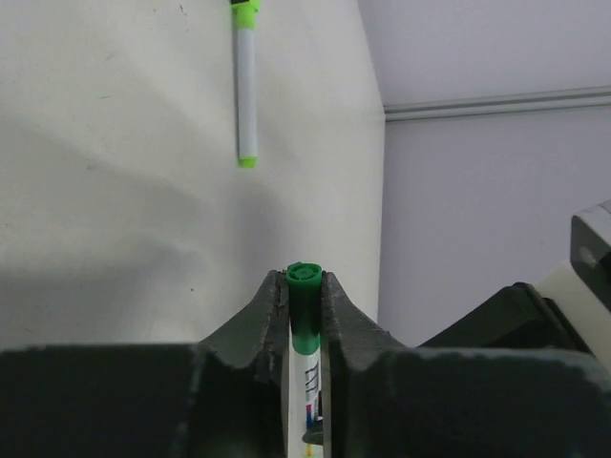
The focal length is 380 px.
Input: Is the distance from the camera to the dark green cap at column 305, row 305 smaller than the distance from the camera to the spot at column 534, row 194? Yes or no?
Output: yes
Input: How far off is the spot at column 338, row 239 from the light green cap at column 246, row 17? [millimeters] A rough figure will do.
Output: 257 mm
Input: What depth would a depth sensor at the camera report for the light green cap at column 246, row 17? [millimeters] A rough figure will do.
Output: 194 mm
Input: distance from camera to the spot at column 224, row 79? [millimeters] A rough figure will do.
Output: 190 mm
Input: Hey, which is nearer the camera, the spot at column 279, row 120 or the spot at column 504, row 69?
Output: the spot at column 279, row 120
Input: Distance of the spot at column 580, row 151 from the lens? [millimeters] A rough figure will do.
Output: 688 mm
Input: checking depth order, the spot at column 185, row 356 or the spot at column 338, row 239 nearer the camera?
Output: the spot at column 185, row 356
